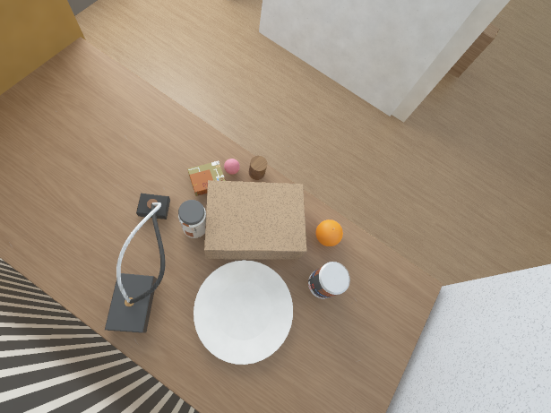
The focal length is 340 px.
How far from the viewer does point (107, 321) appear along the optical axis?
731mm

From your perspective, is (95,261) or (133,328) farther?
(95,261)

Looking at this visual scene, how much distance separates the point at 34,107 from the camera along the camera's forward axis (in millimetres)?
921

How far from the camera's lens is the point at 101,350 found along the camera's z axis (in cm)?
111.4

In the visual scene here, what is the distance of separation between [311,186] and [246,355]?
3.268ft

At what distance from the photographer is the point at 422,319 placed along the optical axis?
879 mm

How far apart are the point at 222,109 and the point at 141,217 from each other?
1001 millimetres

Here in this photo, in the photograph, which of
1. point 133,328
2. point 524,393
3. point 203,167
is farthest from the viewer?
point 203,167

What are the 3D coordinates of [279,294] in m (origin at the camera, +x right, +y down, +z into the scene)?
(0.009, 0.216, 0.834)

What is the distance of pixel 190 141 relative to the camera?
95.6 centimetres

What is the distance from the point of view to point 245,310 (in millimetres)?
817

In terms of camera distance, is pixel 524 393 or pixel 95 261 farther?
pixel 95 261

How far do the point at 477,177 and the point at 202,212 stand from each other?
163.2 cm

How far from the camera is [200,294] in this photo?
0.800m

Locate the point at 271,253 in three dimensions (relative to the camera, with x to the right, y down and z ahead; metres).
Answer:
(-0.011, 0.114, 0.811)

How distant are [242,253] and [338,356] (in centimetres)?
33.8

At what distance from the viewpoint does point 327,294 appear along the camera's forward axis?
777 millimetres

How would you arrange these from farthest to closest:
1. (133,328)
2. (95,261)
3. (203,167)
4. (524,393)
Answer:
(203,167) → (95,261) → (133,328) → (524,393)

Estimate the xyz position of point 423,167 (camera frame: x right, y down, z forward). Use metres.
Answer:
(0.776, -0.203, 1.773)

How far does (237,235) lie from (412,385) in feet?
1.769

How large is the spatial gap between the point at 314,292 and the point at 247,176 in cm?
35.9

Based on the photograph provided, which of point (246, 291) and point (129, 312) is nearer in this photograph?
point (129, 312)

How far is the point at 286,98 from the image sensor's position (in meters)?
1.797
